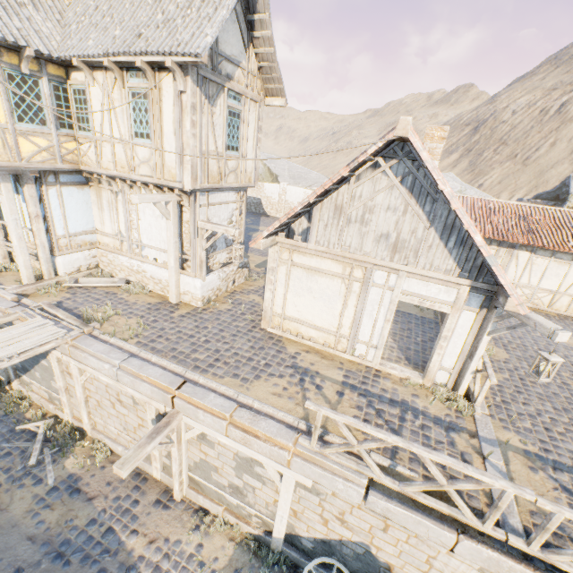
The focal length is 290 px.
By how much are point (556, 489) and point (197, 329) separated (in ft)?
29.4

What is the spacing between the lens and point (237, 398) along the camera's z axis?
6.52m

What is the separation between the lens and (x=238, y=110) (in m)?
9.41

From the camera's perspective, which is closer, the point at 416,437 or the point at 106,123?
the point at 416,437

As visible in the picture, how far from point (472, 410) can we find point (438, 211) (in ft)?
15.7

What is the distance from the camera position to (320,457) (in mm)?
5332

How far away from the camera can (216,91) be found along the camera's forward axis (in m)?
8.27

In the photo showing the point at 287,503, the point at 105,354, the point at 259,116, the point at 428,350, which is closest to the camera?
the point at 287,503

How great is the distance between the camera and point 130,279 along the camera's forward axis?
11172mm

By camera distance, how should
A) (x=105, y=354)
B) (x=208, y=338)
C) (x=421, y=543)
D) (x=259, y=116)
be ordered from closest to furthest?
(x=421, y=543) < (x=105, y=354) < (x=208, y=338) < (x=259, y=116)

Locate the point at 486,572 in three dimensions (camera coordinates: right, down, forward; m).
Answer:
(3.23, 4.62, 4.63)

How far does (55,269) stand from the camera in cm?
1052

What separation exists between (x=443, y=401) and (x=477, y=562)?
323cm

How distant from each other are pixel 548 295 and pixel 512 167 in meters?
40.6

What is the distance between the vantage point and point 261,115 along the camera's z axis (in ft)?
35.2

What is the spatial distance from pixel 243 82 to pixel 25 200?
7993mm

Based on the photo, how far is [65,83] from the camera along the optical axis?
8.70m

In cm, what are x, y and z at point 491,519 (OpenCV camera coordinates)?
(315, 359, 441)

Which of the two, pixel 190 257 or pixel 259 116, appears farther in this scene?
pixel 259 116

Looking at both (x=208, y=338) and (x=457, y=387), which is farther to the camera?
(x=208, y=338)

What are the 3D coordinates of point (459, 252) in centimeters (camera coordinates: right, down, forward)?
(383, -74, 633)

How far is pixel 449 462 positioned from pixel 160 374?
6.00m

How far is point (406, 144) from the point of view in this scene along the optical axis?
241 inches
